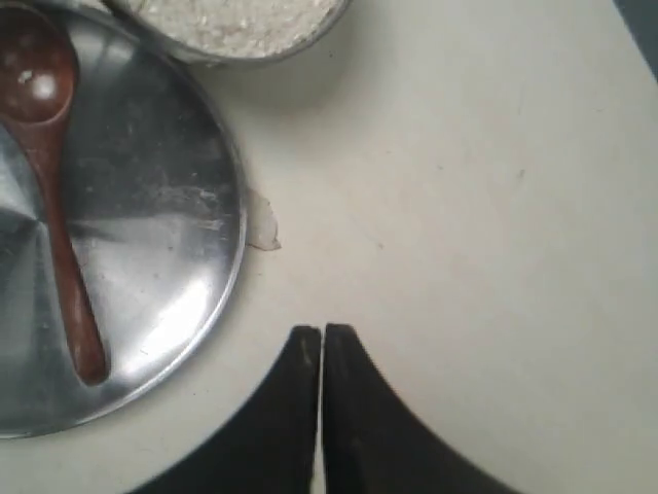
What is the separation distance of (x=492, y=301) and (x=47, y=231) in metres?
0.307

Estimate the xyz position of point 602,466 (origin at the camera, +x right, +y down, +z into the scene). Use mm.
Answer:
(261, 228, 484)

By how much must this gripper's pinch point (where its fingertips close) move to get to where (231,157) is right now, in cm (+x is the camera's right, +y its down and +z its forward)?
(-5.0, -6.8, 14.9)

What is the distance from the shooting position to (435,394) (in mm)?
375

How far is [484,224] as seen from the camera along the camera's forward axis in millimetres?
383

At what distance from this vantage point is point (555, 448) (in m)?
0.447

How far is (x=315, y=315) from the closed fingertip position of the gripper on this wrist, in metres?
0.203

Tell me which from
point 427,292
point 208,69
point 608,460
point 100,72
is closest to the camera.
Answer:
point 100,72

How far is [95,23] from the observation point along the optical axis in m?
0.233

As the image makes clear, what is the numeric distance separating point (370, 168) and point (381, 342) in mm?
119

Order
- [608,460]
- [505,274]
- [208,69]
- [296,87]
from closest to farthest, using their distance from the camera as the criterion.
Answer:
[208,69] < [296,87] < [505,274] < [608,460]

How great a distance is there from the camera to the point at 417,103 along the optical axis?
343 millimetres

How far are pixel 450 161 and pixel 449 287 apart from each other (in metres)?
0.092

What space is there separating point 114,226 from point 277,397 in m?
0.204

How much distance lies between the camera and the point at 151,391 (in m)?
0.277

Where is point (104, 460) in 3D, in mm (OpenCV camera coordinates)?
(-117, 123, 269)

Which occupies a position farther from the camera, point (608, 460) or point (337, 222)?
point (608, 460)

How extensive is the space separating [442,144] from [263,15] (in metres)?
0.174

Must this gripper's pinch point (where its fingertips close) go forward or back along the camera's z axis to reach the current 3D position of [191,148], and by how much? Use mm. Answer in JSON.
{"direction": "forward", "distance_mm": 147}

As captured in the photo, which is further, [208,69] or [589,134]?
[589,134]

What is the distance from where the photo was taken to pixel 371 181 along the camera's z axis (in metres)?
0.331

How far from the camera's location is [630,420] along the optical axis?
0.499m

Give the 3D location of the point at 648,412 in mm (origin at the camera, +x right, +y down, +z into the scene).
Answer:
(322, 187, 513)

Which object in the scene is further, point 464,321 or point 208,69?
point 464,321

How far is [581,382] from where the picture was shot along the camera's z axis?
0.456m

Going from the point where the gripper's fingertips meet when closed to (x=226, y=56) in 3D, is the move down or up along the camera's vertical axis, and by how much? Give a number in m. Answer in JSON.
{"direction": "up", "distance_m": 0.103}

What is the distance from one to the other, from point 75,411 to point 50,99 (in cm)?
15.1
